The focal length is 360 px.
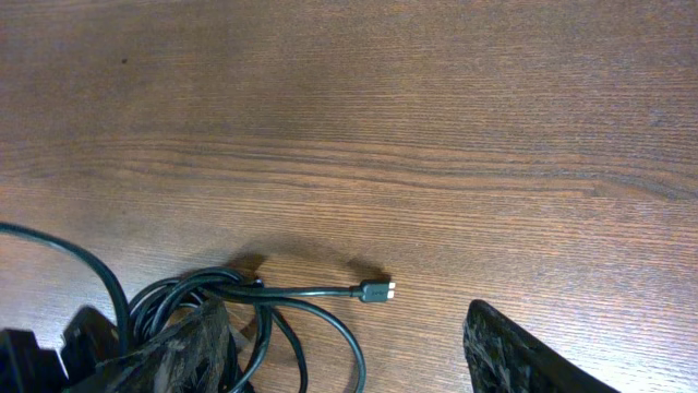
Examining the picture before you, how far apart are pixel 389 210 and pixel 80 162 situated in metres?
0.298

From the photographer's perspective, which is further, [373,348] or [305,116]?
[305,116]

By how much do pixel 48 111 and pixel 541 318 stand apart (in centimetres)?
47.1

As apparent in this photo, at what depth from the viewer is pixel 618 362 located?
217 millimetres

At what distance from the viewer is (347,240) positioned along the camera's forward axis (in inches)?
10.45

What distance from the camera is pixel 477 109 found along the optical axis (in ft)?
0.827

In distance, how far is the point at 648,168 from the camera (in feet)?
0.733

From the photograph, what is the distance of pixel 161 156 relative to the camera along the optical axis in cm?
31.2

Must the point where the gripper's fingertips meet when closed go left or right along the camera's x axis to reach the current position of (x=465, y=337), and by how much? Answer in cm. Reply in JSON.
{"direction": "right", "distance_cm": 3.2}

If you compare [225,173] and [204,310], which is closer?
[204,310]

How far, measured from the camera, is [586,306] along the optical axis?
22.4 centimetres

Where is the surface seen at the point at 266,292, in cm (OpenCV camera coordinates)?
(-5.7, 6.9, 25.3)

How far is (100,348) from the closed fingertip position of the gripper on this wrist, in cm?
16.7

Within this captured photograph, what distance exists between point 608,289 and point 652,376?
5.4cm

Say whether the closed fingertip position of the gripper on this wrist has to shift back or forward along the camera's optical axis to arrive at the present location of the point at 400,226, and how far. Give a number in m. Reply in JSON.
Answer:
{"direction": "forward", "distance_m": 0.162}

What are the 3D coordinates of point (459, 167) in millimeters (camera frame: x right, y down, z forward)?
(80, -19, 251)

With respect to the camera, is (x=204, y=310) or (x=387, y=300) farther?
(x=387, y=300)

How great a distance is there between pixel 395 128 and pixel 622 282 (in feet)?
0.584

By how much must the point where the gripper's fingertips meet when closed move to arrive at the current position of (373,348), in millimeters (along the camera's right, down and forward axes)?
(20, 75, 159)

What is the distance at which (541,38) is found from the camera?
0.246 meters

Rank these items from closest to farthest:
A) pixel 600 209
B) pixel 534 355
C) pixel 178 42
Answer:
pixel 534 355 → pixel 600 209 → pixel 178 42

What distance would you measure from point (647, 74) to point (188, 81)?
0.348m

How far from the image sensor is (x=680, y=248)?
215 mm

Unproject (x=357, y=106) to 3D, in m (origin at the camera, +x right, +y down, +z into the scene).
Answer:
(0.008, -0.068, 0.274)

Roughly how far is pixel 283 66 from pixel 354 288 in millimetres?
187

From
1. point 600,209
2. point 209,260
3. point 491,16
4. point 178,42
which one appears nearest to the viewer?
point 600,209

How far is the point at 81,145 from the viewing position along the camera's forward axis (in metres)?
0.336
